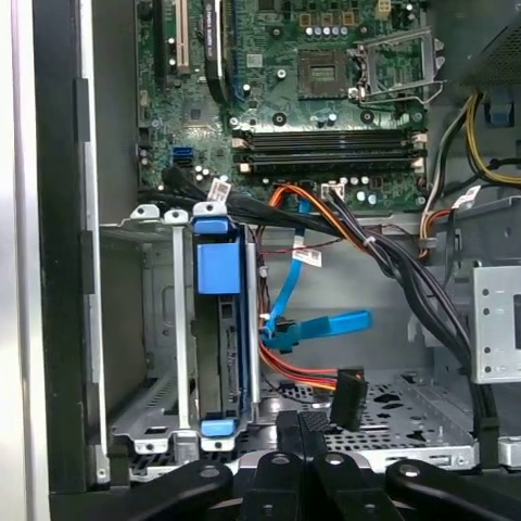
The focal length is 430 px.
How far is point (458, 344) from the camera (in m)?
0.256
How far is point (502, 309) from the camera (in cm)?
22.2
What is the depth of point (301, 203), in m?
0.328
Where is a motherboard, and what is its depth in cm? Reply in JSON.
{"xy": [264, 94], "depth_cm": 36.6}
